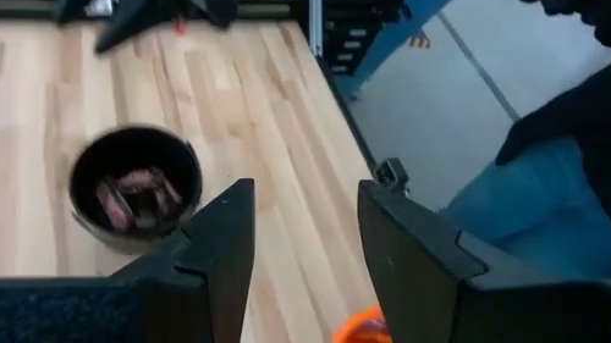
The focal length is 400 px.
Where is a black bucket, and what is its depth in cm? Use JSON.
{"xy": [135, 148], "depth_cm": 52.0}
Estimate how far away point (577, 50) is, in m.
3.036
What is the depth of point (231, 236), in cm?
7.2
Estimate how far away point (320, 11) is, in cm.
84.5
